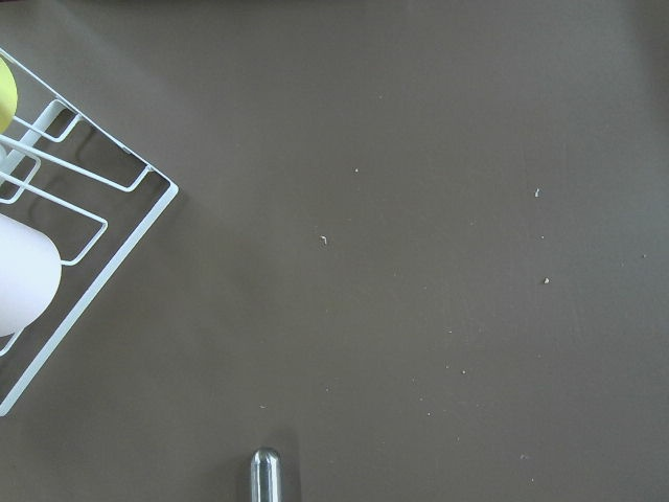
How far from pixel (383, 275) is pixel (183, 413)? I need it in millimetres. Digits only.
187
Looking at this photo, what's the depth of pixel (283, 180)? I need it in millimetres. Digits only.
402
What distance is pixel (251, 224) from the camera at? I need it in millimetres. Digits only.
397
